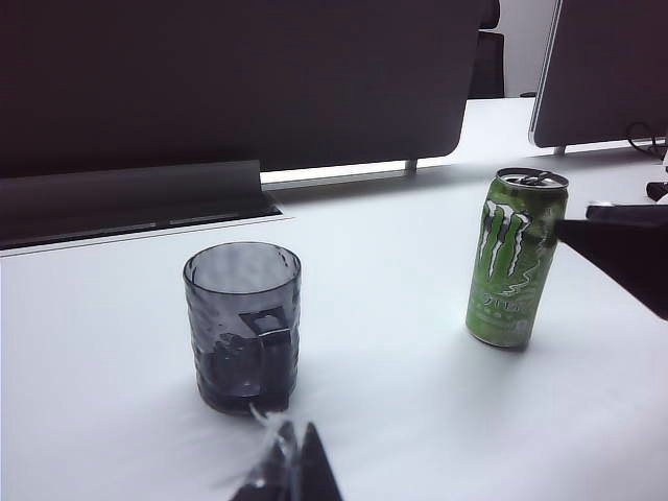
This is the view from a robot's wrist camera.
Q: Quick check: width of the can seen at 525,203? Roughly is fine.
A: 6 cm
Q: What would the can seen at 525,203 measure tip to tip? Roughly is fine.
A: 15 cm
Q: What depth does the camera see the can seen at 525,203 at? Roughly is fine.
A: 34 cm
